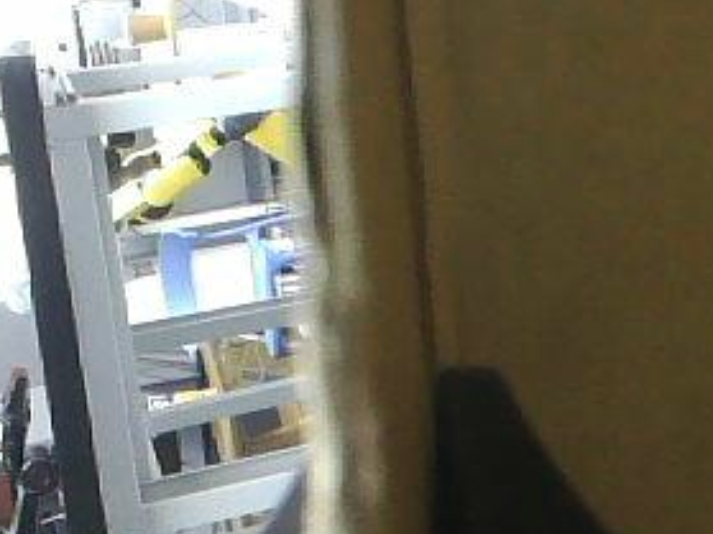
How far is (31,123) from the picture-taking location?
1612mm

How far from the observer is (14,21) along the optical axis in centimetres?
535.1

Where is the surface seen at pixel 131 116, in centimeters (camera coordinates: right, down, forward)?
(-30.0, -20.2, 169.2)

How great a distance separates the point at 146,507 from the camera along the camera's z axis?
1.849 metres

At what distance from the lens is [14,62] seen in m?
1.580

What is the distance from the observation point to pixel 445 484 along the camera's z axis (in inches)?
3.96

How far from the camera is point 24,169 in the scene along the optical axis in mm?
1628

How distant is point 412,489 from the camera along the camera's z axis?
0.328 ft

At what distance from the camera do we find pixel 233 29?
11.617 ft

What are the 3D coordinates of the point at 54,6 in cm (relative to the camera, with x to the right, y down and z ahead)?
(-128.1, -111.1, 535.7)

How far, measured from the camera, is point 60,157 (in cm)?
165.7

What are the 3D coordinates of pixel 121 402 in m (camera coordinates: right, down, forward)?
(-0.320, 0.183, 1.776)
